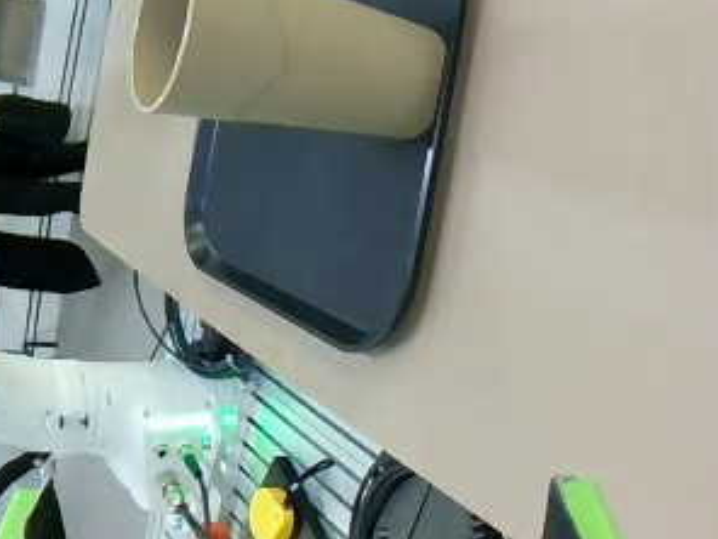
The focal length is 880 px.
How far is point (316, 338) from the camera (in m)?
0.575
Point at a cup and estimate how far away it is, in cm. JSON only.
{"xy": [238, 42], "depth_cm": 40.3}
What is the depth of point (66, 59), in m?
4.174
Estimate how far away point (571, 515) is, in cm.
11.8
